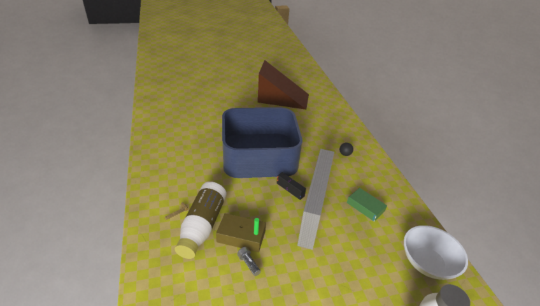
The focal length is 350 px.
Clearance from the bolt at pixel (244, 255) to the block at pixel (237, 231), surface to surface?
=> 4 mm.
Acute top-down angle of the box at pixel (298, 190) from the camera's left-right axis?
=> 44°.
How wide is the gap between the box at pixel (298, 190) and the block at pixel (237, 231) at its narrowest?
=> 91 mm.
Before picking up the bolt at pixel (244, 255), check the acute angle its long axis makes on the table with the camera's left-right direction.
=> 57°.
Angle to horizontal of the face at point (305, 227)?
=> 90°.
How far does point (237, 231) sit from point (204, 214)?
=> 56 mm.
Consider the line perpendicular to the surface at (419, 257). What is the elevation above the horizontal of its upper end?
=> 90°.
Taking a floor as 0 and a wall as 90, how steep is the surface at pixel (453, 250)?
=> 61°.
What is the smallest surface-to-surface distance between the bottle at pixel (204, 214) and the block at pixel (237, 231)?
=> 9 mm.
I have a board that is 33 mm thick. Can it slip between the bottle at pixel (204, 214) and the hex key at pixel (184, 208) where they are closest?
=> No.
